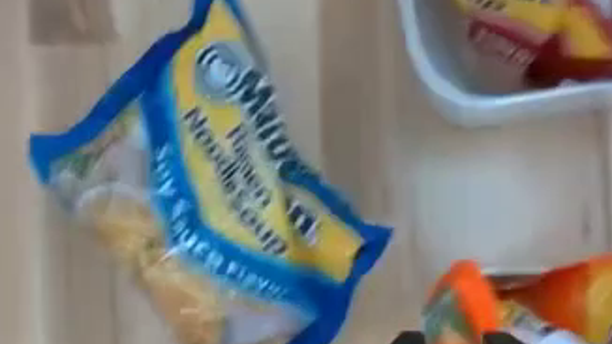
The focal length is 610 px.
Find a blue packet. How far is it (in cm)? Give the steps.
Pixel: (205, 177)
Opposite edges: (125, 72), (339, 332)
Apparent span = √((339 − 125)² + (332 − 72)²) = 337 px
True span ≈ 13.7 cm
Depth = focal length × true span ÷ apparent span = 610 × 13.7 ÷ 337 = 24.8 cm
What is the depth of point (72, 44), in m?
0.28
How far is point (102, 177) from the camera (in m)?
0.24
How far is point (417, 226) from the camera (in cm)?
27.8
